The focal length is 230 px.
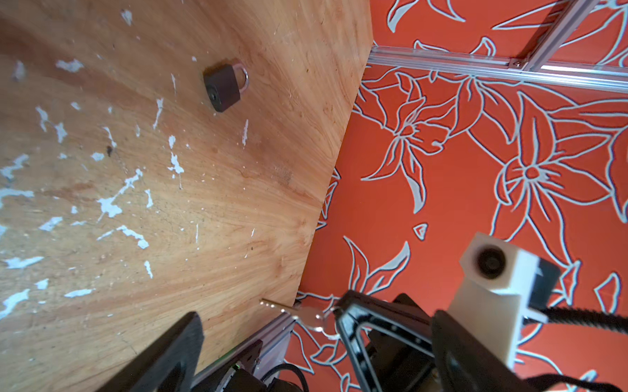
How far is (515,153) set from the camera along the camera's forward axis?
1.883ft

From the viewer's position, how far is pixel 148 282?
213 mm

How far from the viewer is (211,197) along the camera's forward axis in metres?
0.253

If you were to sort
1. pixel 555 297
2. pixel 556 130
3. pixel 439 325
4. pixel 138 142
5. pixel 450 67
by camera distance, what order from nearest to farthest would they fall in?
pixel 439 325, pixel 138 142, pixel 555 297, pixel 556 130, pixel 450 67

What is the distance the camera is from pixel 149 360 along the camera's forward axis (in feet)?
0.225

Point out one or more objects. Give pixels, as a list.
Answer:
- small silver key (309,317)

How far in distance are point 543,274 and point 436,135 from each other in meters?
0.566

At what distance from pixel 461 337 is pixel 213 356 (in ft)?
1.199

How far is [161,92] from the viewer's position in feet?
0.579

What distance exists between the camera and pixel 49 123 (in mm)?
128

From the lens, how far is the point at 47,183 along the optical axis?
0.135m

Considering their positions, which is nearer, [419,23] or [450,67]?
[419,23]

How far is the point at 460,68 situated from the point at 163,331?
32.03 inches

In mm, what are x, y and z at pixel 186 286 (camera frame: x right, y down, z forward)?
(-137, 91, 256)

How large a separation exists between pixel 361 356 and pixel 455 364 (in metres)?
0.066

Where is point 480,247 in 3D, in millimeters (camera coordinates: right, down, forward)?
(118, 34, 168)

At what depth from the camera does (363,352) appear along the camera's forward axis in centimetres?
13.4

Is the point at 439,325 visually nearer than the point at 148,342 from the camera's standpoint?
Yes
